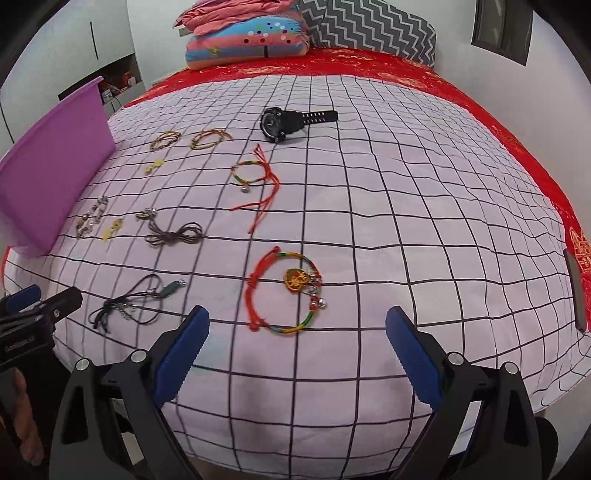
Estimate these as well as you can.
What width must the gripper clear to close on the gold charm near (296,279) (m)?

0.019 m

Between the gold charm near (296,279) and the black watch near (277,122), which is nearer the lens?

the gold charm

